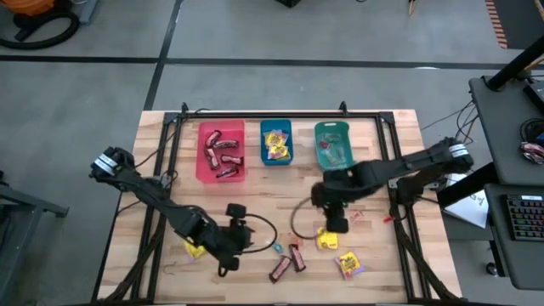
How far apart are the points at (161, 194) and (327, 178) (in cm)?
45.9
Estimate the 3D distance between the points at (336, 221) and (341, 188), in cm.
13.2
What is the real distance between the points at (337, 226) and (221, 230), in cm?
32.0
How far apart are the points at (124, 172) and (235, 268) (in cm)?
39.4
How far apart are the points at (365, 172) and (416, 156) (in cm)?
12.4
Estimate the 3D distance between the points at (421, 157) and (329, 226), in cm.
28.8
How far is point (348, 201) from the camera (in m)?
0.716
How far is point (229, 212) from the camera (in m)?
0.826
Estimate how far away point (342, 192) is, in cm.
66.1
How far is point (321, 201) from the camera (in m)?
0.665
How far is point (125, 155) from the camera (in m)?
0.669
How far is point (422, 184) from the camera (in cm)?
82.0
